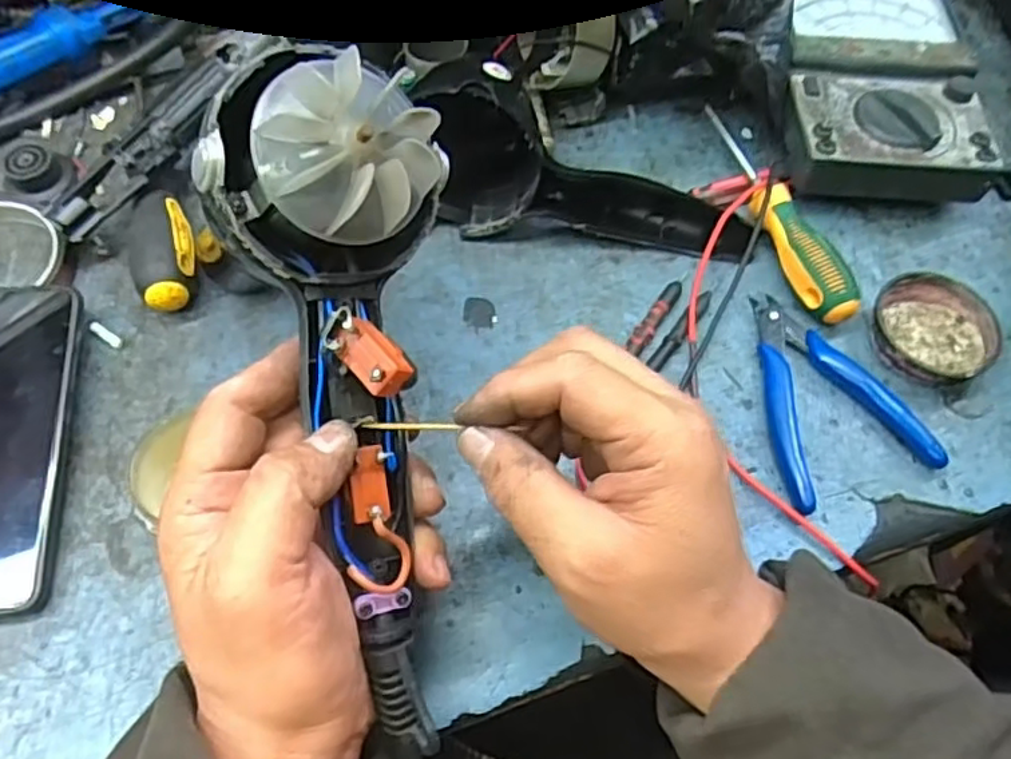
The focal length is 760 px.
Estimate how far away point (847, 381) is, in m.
0.383
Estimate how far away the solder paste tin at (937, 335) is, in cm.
40.6
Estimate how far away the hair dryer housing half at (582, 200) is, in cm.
42.0
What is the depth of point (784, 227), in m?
0.422
